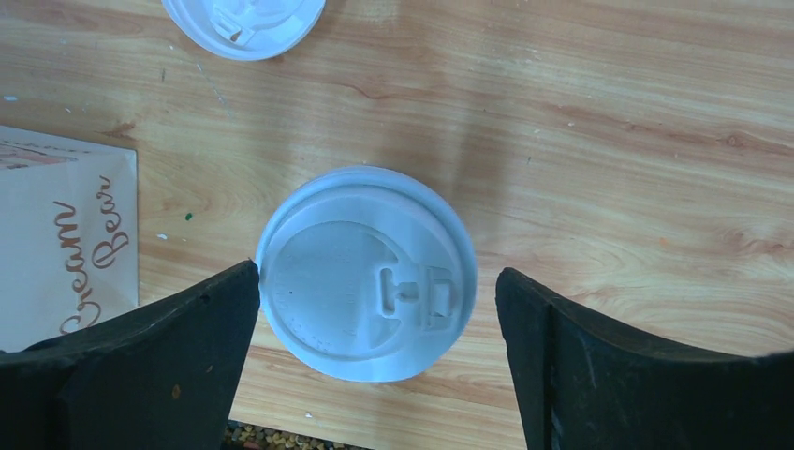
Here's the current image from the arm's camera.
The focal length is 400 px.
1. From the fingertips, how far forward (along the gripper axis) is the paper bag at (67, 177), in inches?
Estimated 2.7 in.
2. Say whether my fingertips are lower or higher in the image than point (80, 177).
In the image, the fingertips appear lower than point (80, 177).
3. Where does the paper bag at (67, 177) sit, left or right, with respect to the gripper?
Left.
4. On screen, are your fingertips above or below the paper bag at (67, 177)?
In the frame, the fingertips are below the paper bag at (67, 177).
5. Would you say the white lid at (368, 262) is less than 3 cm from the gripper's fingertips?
Yes
